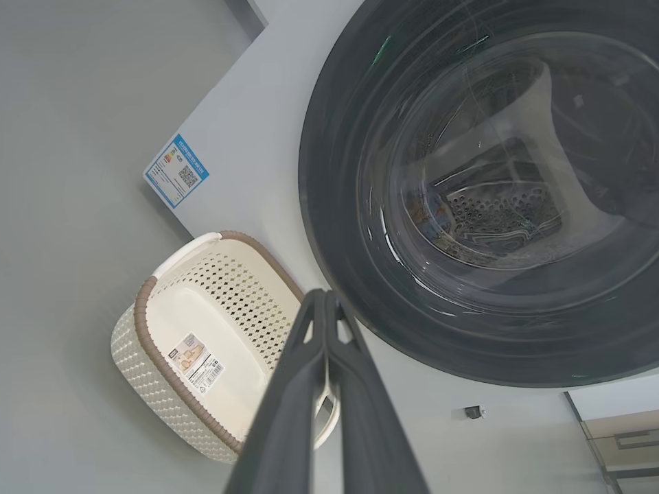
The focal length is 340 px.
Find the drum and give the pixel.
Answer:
(498, 206)

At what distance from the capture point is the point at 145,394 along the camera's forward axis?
0.338 meters

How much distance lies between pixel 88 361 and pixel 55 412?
0.195ft

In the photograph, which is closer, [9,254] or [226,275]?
[9,254]

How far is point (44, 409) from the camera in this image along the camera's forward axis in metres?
0.330

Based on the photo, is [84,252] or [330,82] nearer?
[330,82]

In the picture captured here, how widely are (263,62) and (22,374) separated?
40.6 centimetres

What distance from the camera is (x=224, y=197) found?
1.408ft

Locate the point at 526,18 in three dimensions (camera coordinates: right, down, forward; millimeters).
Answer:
(163, -190, 266)

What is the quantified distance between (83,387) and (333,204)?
1.156 feet

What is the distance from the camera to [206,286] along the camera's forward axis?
0.505 metres

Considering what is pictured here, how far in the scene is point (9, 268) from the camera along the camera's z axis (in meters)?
0.351

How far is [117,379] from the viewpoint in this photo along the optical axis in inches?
15.48

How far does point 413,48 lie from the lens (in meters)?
0.291

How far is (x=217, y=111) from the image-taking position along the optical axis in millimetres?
359

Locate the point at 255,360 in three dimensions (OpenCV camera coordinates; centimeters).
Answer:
(-11.6, 18.0, 52.3)

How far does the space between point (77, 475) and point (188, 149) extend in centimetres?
37.8
